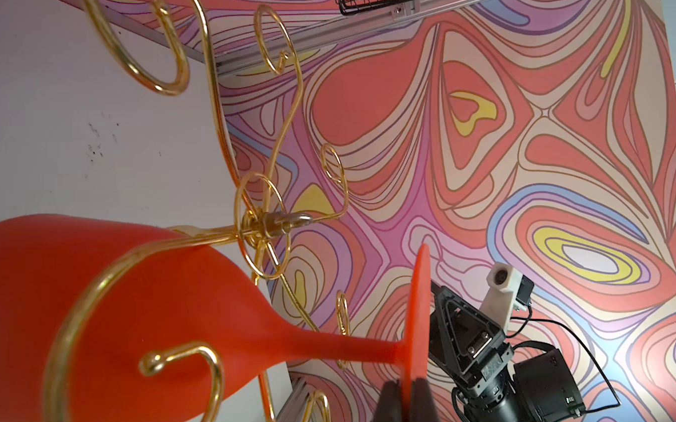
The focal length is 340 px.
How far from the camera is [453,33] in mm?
688

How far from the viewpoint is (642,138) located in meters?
0.59

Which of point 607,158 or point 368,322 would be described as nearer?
point 607,158

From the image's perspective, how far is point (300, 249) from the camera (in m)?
0.83

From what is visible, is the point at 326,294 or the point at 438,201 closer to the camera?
the point at 438,201

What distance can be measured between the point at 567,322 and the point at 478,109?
1.606 feet

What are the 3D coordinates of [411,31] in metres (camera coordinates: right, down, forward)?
(0.164, -0.367, 0.713)

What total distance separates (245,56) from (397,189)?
444 mm

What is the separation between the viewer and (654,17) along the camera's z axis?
57.3cm

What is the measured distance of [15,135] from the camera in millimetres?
417

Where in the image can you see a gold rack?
[69, 323]

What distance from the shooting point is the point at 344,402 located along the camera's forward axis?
0.85 metres

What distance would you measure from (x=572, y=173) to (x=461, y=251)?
11.22 inches

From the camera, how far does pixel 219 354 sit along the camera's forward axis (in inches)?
4.83

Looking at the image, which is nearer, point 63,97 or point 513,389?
point 513,389

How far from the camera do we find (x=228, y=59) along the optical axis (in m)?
0.81

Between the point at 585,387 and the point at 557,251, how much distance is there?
31.1cm

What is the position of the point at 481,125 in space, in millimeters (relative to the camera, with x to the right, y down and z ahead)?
(314, -175, 685)
